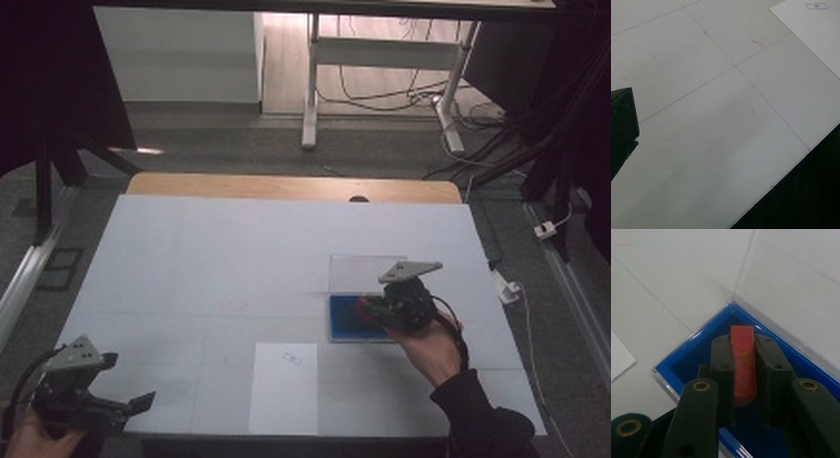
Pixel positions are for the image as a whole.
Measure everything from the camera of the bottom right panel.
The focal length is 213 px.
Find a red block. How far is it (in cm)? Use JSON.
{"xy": [744, 363], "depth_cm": 9.5}
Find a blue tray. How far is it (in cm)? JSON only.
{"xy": [687, 353], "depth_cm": 16.0}
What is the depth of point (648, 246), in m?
0.243
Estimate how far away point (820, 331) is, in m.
0.180
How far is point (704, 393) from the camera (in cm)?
6.8
